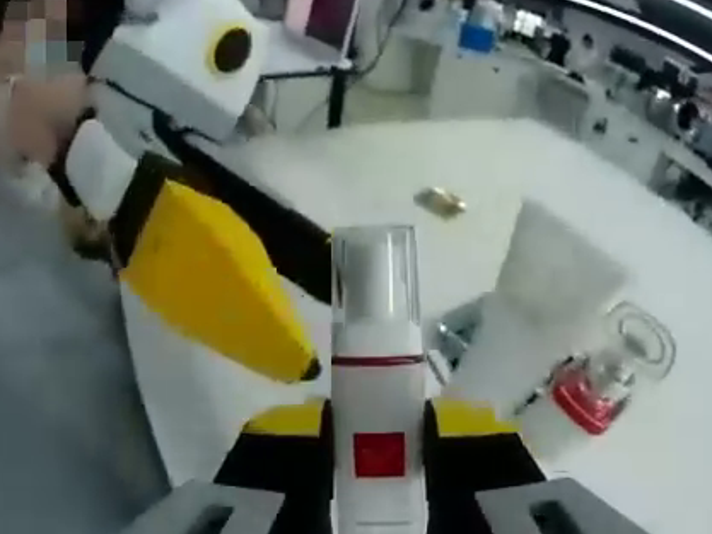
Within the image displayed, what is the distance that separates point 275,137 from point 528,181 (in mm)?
485

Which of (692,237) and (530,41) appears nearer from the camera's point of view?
(692,237)

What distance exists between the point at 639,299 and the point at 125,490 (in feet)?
2.011

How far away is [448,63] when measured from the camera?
2.562 m

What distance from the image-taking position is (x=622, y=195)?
69.4 centimetres

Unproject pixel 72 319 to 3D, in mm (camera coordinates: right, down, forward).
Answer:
(-270, 55, 265)

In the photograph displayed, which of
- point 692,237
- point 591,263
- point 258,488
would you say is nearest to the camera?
point 258,488

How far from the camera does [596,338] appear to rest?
0.134 m

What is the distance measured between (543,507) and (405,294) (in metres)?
0.071

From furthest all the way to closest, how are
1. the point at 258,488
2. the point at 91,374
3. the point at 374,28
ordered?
1. the point at 374,28
2. the point at 91,374
3. the point at 258,488

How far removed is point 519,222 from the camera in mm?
149

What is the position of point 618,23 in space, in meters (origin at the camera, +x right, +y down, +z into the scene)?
(3.136, -2.905, 2.734)

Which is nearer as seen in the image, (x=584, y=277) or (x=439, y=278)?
(x=584, y=277)

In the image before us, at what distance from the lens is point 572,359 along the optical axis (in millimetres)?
146

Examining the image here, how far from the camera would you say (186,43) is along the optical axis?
0.389 feet

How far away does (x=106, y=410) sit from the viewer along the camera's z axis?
0.708 ft

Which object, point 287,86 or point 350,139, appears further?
point 287,86

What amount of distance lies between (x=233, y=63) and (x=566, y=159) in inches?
35.63

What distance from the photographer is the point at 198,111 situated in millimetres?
145

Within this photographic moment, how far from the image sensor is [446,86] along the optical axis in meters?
2.653

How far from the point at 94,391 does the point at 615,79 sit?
16.465 feet

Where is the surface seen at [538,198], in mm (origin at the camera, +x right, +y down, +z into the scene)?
(325, -119, 579)
